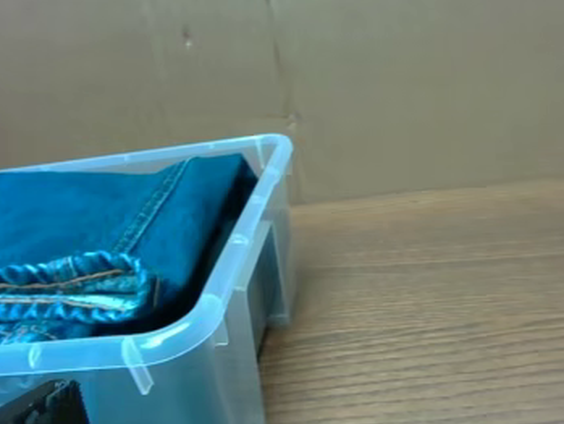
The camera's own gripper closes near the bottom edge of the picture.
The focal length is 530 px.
Distance from the end of the fingers to the container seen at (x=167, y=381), please. Answer in centimeters.
14.8cm
Operator check: the garment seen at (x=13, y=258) left or right of TCP?
Left
From the tips of the fingers, how far forward along the approach axis is the garment (centimeters)?
18.2cm
